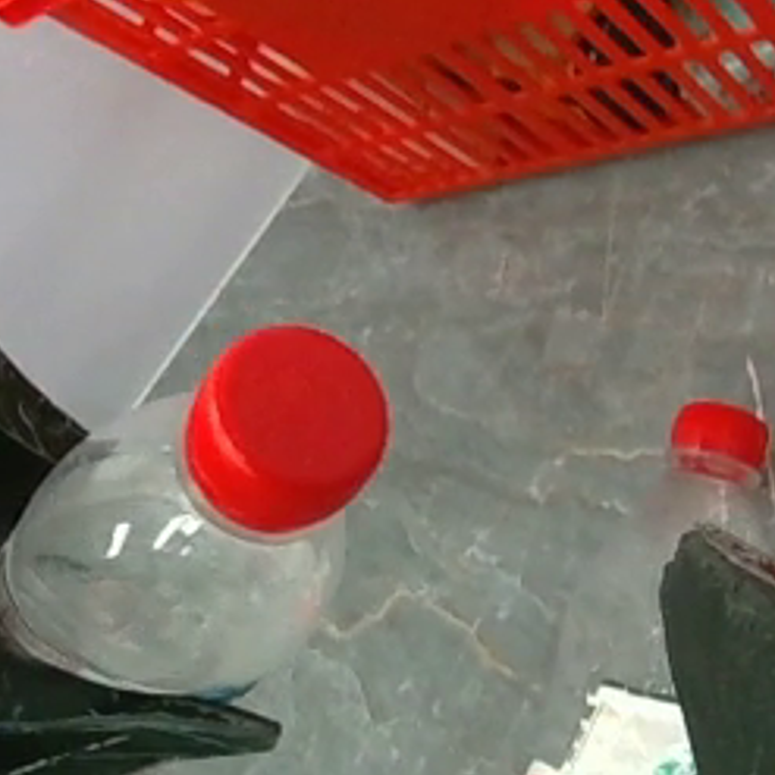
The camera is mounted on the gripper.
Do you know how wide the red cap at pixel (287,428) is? Approx. 3.0 cm.
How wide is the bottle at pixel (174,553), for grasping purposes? Approx. 5.9 cm.
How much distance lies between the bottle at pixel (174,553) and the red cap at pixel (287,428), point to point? Approx. 5.6 cm.
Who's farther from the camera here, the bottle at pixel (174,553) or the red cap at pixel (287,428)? The bottle.
